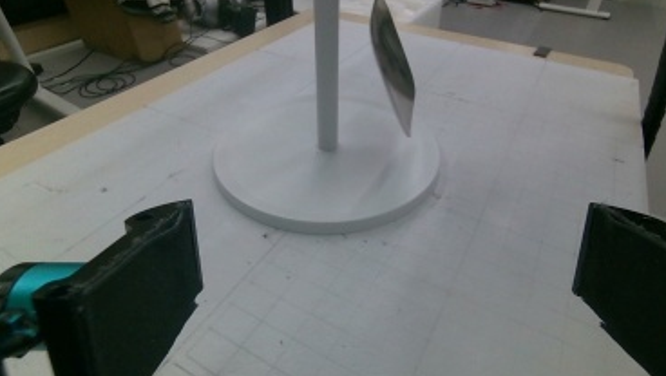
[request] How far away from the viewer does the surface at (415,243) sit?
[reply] 293 millimetres
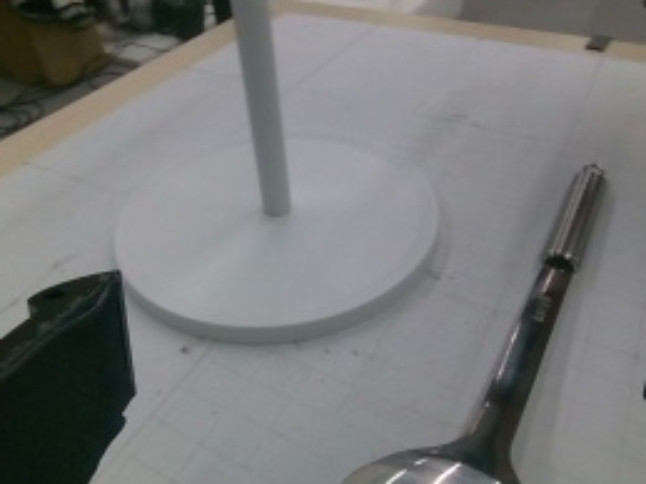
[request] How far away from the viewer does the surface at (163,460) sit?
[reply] 237 millimetres
